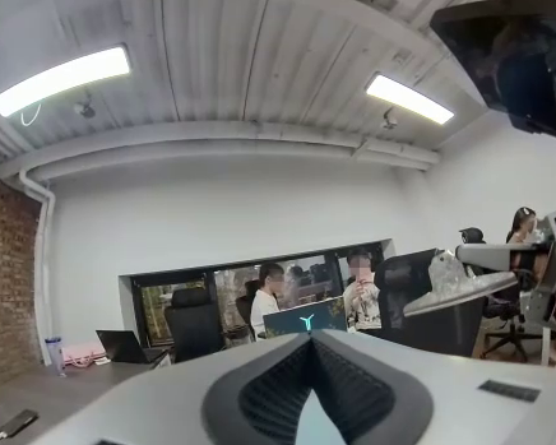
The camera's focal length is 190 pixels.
I need to know which of the spot at pixel column 176, row 189 and the spot at pixel column 351, row 79 is farther from the camera. Tell me briefly. Answer: That's the spot at pixel column 176, row 189.
I need to know which of the spot at pixel column 265, row 221 and the spot at pixel column 364, row 170 is farther from the camera. Tell me briefly. Answer: That's the spot at pixel column 364, row 170.
Distance, the spot at pixel column 364, row 170 to the spot at pixel column 351, row 79? Tell me briefly. Answer: Roughly 1.37m in a straight line.
For this image, determine the depth of the spot at pixel column 240, row 182. Tell me briefly. Answer: Close to 2.16m.
Give me the range from the camera to the spot at pixel column 245, row 265. Tell me briefly. Answer: That's 2.11m.
What's the camera depth reading for the spot at pixel column 341, row 241? Tell me briefly. Answer: About 2.27m.
Taking depth into account, what's the distance between the spot at pixel column 176, row 189 and the spot at pixel column 341, row 241? Tell me briefly. Answer: Looks like 1.98m.
